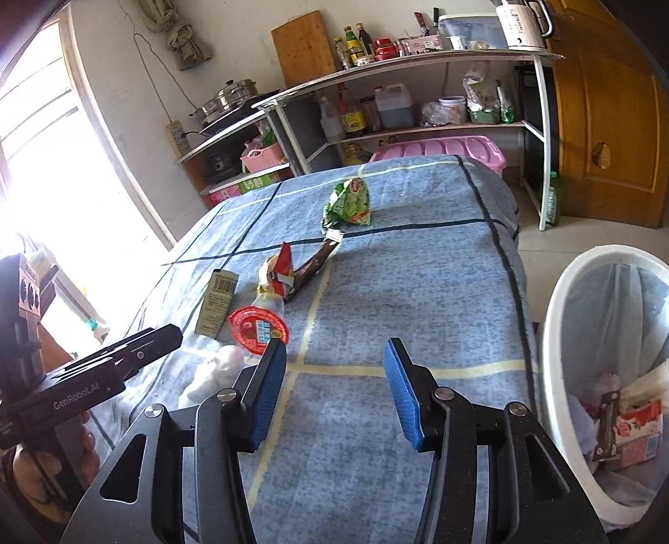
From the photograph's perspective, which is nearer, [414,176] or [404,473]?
[404,473]

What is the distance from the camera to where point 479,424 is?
0.06 metres

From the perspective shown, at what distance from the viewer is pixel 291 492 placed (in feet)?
0.37

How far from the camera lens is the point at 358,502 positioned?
0.326 ft

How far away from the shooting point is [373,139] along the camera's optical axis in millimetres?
1158

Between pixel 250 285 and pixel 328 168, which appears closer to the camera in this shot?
pixel 250 285

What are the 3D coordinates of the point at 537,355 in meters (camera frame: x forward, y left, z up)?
(0.122, -0.132, -0.048)

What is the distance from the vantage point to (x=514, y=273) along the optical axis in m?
0.17

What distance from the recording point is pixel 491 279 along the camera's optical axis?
16.8 cm

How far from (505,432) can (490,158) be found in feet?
3.14

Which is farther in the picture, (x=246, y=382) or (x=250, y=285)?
(x=250, y=285)

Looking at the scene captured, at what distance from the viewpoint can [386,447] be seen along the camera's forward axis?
11.9 cm

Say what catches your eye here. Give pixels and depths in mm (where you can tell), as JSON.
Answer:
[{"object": "window", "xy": [38, 168]}, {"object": "white bin", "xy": [556, 318]}, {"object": "red lid", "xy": [258, 325], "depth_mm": 186}, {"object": "pink box", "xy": [443, 149], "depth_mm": 876}, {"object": "tissue", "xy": [215, 370], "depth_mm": 170}]

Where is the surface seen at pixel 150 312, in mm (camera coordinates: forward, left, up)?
(324, 282, -47)

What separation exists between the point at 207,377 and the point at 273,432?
65mm

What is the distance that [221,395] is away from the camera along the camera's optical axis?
0.07 meters

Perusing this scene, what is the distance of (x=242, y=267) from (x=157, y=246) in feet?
4.48

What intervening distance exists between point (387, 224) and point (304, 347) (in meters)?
0.16
